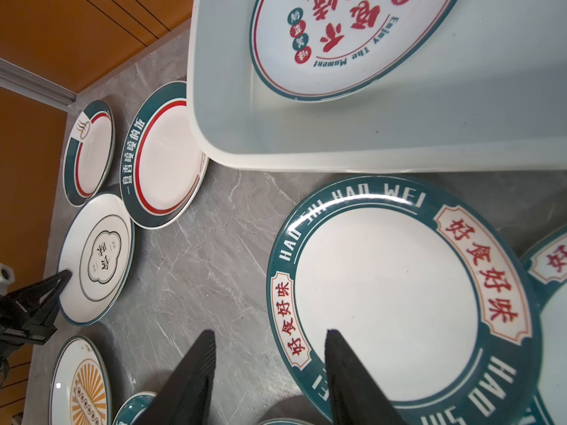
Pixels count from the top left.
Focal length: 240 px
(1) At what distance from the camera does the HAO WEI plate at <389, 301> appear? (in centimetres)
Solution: 19.3
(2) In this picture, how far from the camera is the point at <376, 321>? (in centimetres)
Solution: 19.8
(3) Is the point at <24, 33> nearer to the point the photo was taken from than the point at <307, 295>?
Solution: No
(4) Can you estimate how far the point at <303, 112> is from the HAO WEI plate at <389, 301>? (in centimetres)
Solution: 17.8
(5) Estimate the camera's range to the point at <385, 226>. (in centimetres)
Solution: 19.5
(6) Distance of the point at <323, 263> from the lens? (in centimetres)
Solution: 22.5
